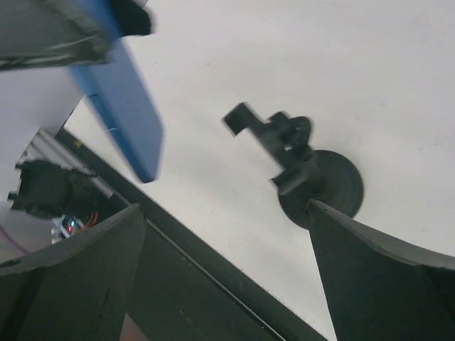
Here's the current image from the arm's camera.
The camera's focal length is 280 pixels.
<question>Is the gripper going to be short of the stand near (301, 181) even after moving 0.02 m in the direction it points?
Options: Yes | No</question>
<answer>Yes</answer>
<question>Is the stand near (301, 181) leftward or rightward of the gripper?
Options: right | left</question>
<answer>right</answer>
